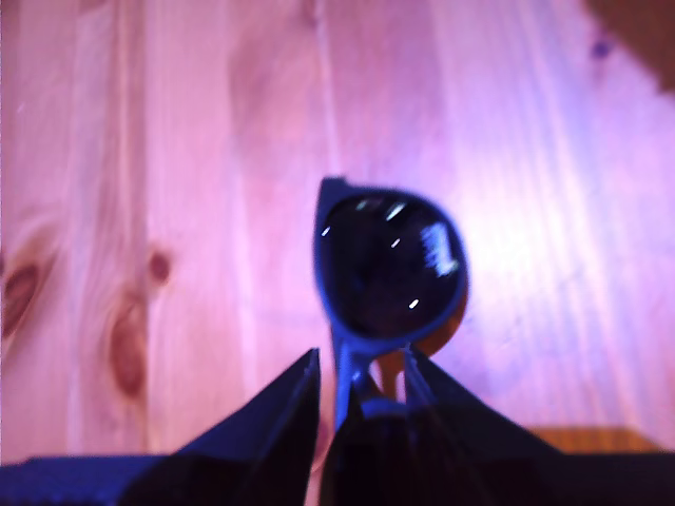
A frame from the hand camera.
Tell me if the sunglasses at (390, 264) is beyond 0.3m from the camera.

no

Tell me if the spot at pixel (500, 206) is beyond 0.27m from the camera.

no

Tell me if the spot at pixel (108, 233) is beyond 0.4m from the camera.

no

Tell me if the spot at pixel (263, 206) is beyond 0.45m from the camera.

no

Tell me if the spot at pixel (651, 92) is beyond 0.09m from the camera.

yes

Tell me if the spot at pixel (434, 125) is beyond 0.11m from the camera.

yes

